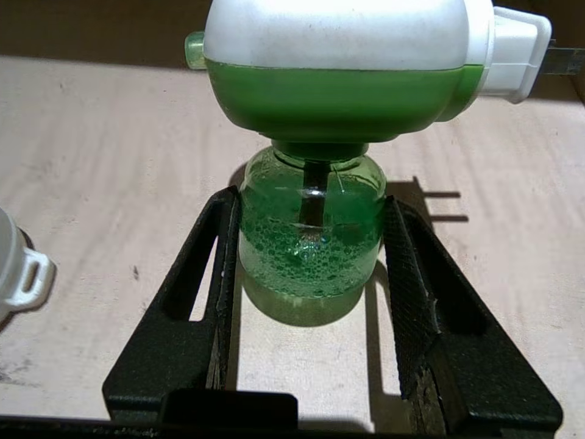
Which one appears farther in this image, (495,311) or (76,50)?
(76,50)

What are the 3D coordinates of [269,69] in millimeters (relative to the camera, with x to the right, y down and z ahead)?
(-5, -31, 82)

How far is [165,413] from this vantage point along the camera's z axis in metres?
0.061

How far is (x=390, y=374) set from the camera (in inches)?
5.06

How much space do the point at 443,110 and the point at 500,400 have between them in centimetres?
6.1

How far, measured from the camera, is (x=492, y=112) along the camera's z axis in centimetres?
20.5

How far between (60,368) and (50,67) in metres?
0.156

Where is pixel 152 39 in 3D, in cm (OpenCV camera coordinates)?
(-7.9, -10.1, 21.7)

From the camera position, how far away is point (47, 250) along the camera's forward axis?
0.142 meters

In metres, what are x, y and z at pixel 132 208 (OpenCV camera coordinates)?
(-0.065, -0.005, 0.155)

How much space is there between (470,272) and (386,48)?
0.103 meters

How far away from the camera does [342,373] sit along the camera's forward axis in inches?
5.02

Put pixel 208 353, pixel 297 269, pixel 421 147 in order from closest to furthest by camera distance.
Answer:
pixel 208 353 < pixel 297 269 < pixel 421 147

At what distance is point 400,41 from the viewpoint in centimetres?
7.9

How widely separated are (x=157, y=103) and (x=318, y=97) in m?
0.130

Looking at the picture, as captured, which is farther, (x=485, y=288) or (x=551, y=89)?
(x=551, y=89)

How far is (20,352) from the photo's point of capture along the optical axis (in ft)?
0.402

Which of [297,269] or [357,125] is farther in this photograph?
[297,269]

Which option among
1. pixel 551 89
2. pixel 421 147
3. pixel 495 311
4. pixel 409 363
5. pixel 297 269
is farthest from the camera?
pixel 551 89

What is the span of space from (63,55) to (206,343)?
0.653ft

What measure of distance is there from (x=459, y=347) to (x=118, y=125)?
16.7cm

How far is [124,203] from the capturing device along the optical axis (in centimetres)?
15.6

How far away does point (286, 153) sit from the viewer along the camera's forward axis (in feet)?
0.350
